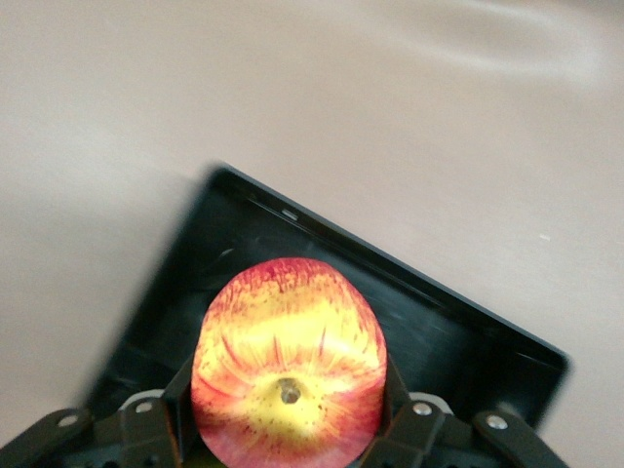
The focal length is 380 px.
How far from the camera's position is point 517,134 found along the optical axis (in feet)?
1.267

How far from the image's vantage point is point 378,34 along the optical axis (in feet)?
1.243

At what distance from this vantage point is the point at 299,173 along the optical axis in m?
0.375

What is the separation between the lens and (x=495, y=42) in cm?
38.5

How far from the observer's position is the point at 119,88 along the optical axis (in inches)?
14.44

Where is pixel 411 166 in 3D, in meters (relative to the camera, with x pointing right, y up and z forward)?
(0.098, 0.073, 0.380)

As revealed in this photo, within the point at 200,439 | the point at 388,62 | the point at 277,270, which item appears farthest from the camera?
the point at 388,62

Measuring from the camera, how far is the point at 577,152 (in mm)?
389

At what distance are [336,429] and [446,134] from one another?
334mm

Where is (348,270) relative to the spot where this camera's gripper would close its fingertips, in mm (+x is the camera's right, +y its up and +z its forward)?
(44, 30, 212)

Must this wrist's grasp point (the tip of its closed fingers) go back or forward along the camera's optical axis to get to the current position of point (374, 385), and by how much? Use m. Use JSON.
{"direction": "back", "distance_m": 0.041}

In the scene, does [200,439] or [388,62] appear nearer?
[200,439]

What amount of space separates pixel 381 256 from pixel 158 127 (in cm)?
25.2

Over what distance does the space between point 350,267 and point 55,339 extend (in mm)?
297

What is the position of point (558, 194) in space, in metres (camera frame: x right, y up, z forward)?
(0.252, 0.045, 0.388)

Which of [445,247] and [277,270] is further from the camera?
[445,247]

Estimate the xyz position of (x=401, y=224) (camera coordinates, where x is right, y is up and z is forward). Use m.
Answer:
(0.086, 0.014, 0.380)

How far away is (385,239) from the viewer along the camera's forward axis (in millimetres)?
379

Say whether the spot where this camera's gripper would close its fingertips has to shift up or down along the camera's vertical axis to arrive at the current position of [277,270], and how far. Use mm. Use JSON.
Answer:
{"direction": "up", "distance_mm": 50}

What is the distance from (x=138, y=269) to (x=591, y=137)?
0.480m

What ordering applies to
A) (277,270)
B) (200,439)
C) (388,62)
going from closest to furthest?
(277,270)
(200,439)
(388,62)

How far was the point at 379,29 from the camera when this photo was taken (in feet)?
1.243

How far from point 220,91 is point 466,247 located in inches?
11.47

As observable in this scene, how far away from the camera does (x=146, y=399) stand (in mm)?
117

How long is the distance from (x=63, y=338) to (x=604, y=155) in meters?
0.578

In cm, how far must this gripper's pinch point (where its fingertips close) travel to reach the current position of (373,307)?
22.3

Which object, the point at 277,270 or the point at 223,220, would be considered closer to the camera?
the point at 277,270
